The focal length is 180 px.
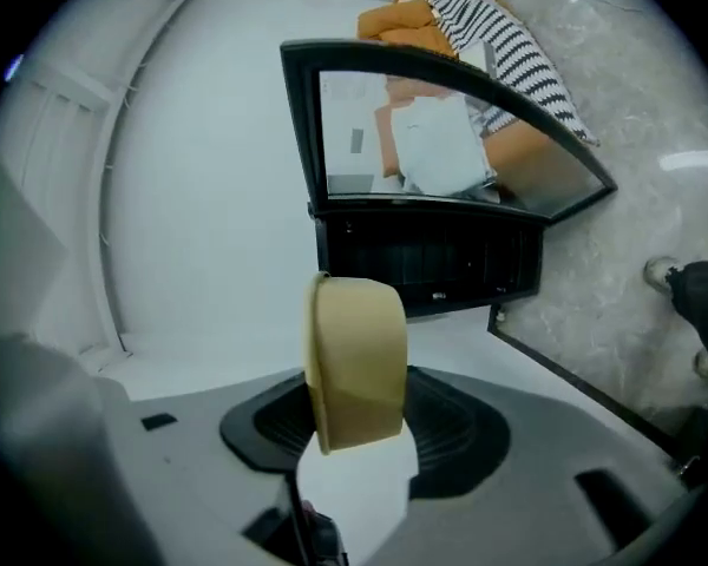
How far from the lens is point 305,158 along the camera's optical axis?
285 millimetres

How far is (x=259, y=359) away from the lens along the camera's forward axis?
2.962ft

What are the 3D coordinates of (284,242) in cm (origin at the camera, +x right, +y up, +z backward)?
(-33.7, 19.8, -83.1)

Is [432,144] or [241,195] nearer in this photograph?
[432,144]

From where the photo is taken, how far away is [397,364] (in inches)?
3.73

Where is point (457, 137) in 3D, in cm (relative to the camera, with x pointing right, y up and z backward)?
(32.3, 46.5, -42.0)

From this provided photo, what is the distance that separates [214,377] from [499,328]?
5.748 ft

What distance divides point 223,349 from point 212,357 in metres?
0.118

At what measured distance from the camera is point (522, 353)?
2.376ft

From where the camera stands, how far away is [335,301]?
0.099 metres

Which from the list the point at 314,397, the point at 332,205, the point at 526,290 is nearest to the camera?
the point at 314,397

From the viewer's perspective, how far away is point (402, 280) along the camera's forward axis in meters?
0.828

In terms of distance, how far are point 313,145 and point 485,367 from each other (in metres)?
1.095

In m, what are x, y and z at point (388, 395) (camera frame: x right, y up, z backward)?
(0.020, -0.067, -0.094)

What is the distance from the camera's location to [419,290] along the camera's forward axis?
740mm

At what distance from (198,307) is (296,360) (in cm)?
65.1

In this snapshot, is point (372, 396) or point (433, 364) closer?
point (372, 396)

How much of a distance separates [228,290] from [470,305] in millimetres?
1143

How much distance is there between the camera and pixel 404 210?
1.551ft

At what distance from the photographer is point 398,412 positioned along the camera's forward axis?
94 millimetres

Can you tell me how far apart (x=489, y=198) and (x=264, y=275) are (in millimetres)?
1042

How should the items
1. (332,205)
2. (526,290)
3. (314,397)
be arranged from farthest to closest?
(526,290), (332,205), (314,397)

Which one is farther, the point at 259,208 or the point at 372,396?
the point at 259,208
